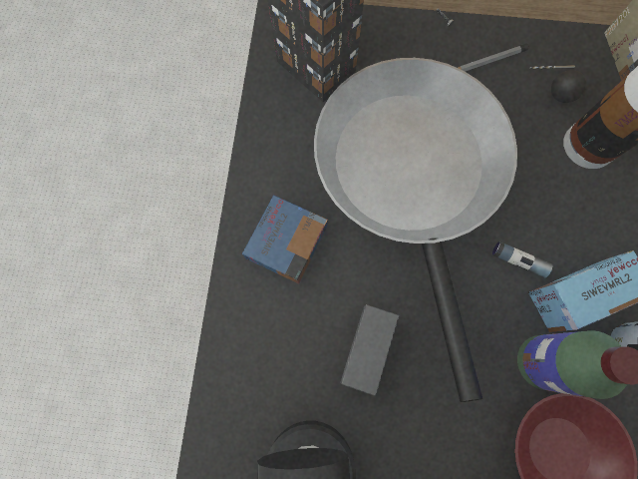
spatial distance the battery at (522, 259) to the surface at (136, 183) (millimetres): 1079
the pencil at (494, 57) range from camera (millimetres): 592
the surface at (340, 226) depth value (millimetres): 544
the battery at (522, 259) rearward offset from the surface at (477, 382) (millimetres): 84
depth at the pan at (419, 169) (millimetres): 557
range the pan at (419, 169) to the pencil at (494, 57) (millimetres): 193
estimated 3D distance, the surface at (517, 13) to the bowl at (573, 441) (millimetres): 645
